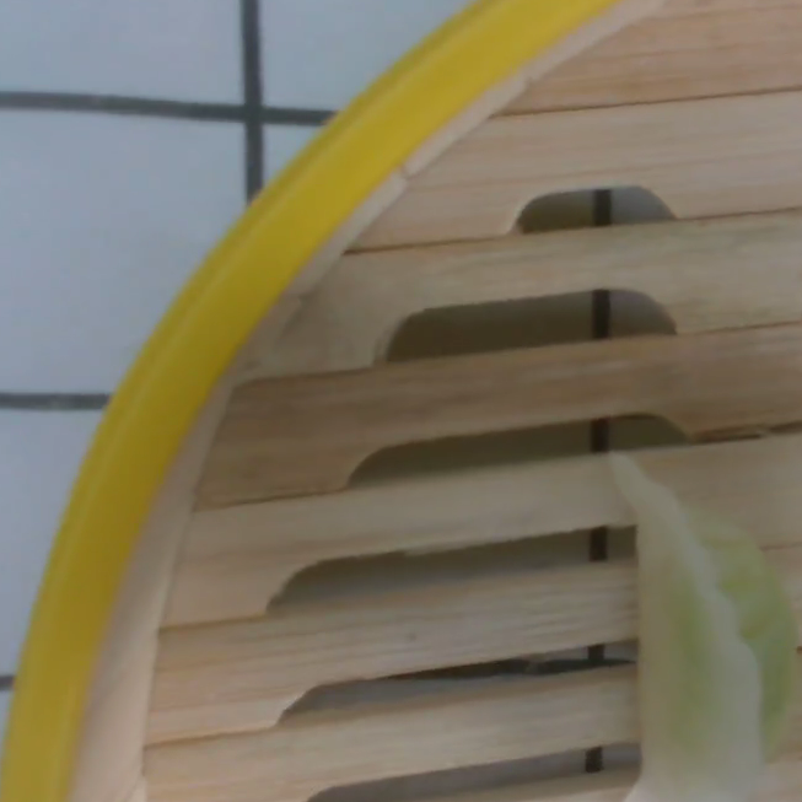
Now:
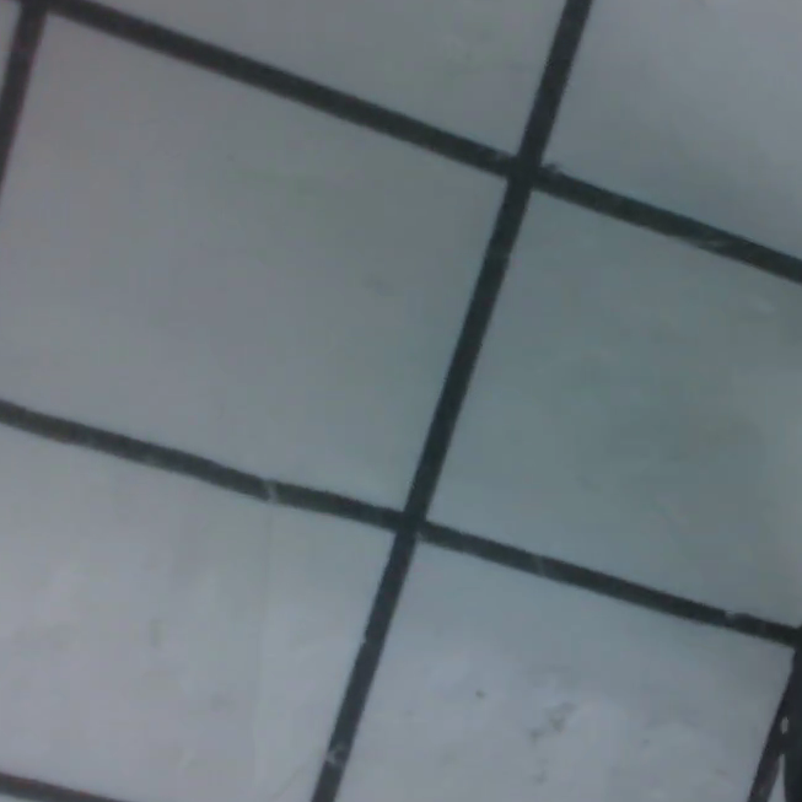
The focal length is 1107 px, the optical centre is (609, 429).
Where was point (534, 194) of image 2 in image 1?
out of view
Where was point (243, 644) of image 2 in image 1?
out of view
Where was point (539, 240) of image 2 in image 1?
out of view
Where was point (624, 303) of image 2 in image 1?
out of view
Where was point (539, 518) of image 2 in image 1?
out of view
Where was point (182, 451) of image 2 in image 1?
out of view
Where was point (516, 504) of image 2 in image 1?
out of view
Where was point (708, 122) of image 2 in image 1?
out of view
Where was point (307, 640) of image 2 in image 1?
out of view
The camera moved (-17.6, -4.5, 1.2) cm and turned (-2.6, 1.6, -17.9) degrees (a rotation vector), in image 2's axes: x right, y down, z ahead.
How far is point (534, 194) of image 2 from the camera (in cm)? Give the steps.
In image 1: out of view, so can't triangulate
Estimated depth ≈ 11.8 cm
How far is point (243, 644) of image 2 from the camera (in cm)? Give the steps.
In image 1: out of view, so can't triangulate
Estimated depth ≈ 12.3 cm
